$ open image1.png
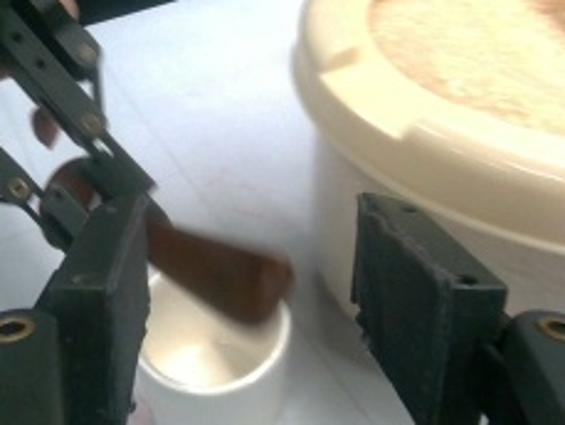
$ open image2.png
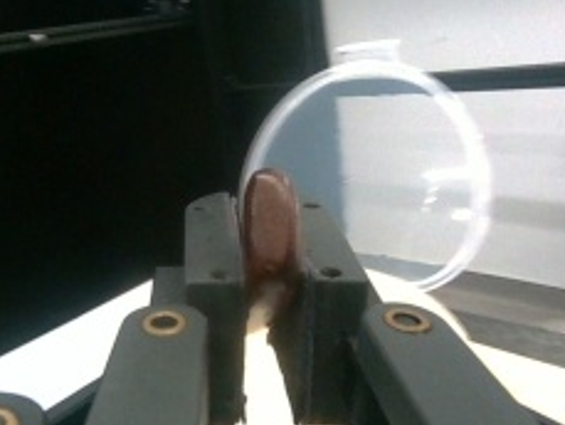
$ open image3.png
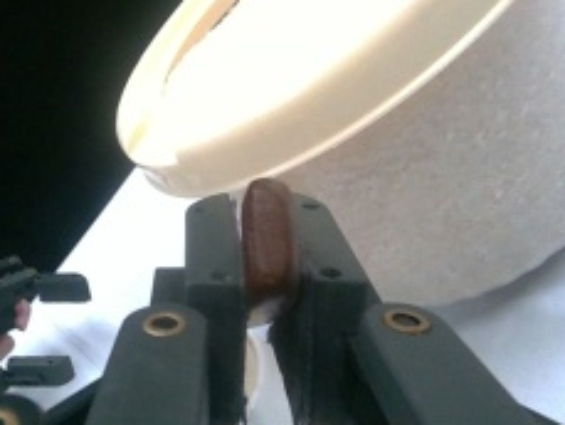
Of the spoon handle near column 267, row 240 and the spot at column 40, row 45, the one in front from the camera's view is the spoon handle near column 267, row 240.
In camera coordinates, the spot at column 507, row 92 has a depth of 17.7 centimeters.
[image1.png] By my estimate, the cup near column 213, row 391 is 18.7 centimeters from the camera.
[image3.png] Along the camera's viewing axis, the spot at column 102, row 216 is 58.6 centimeters out.
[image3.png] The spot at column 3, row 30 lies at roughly 107.2 centimeters from the camera.
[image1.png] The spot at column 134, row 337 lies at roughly 8.2 centimeters from the camera.
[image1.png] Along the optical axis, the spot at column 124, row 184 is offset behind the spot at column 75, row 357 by 9.7 centimeters.
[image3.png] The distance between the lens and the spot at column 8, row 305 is 38.3 centimeters.
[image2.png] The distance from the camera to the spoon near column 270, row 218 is 8.8 centimeters.
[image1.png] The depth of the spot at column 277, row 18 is 52.9 centimeters.
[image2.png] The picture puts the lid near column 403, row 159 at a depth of 30.7 centimeters.
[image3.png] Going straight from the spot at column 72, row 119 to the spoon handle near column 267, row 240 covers 123.5 centimeters.
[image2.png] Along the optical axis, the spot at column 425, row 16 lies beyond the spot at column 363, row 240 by 133.0 centimeters.
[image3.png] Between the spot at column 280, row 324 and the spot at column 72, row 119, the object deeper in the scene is the spot at column 72, row 119.
